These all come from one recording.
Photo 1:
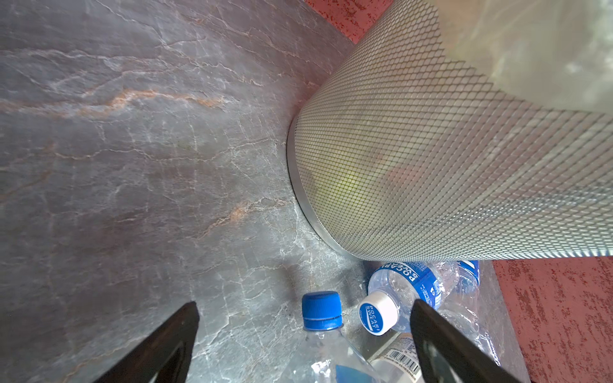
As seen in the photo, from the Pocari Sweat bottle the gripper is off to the left.
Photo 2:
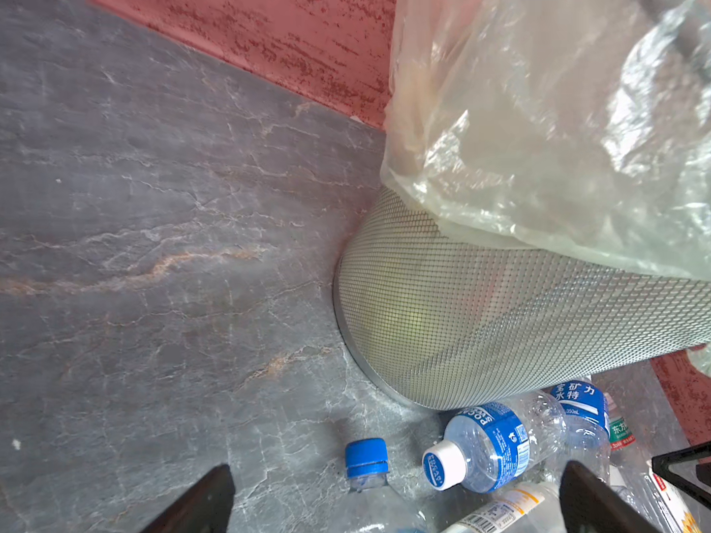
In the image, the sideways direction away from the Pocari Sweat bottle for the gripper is left.
